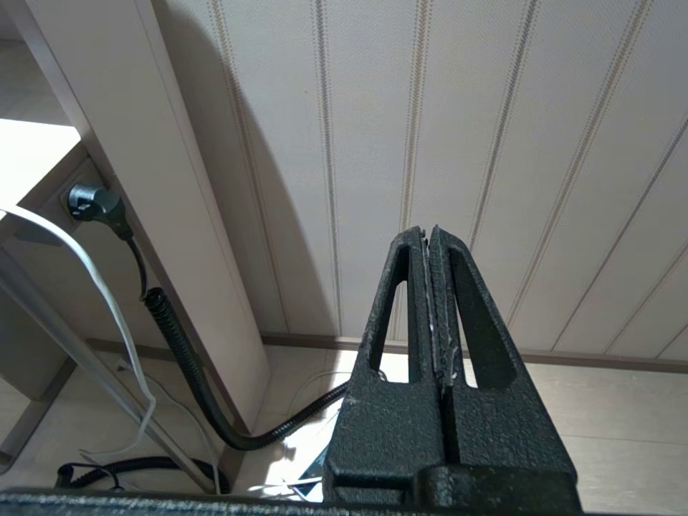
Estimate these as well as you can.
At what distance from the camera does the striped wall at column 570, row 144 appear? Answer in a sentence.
In this image, the depth of the striped wall at column 570, row 144 is roughly 612 millimetres.
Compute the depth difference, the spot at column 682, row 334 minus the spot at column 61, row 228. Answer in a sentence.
The camera's distance to the spot at column 682, row 334 is greater than its distance to the spot at column 61, row 228 by 487 millimetres.
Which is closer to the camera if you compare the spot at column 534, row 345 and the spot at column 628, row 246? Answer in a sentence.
In the comparison between the spot at column 534, row 345 and the spot at column 628, row 246, the closer to the camera is the spot at column 628, row 246.
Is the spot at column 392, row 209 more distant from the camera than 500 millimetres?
yes
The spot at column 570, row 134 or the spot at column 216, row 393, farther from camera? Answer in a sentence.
Looking at the spot at column 570, row 134 and the spot at column 216, row 393, the one further back is the spot at column 216, row 393.
